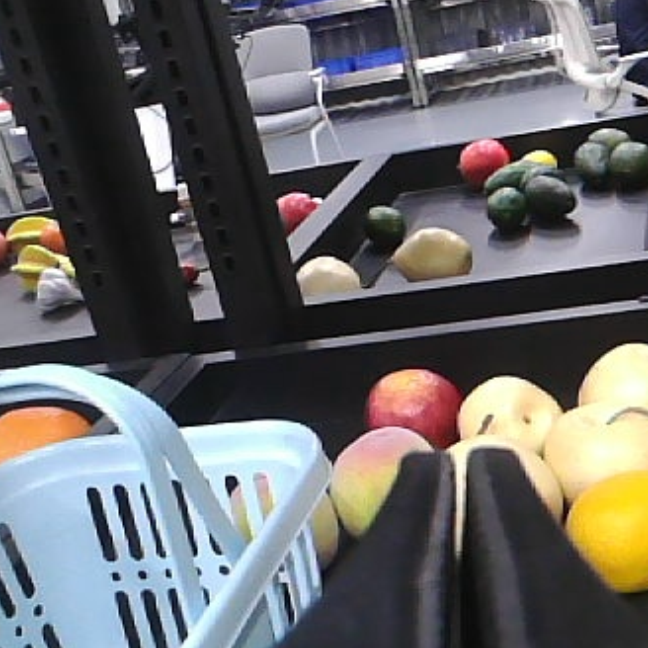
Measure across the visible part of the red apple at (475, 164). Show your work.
Physical size ≈ 8.1 cm
Edge pixels: (462, 178), (499, 141)
Size in the image = √((499 - 462)² + (178 - 141)²) = 52 px
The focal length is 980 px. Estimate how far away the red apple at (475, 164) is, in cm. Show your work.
Distance = focal length · physical size / size in the image = 980 · 8.1 / 52 = 152.7 cm
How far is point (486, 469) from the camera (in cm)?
11.1
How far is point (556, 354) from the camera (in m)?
0.817
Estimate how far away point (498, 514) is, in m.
0.098
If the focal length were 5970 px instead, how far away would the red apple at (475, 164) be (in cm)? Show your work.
Distance = focal length · physical size / size in the image = 5970 · 8.1 / 52 = 929.9 cm
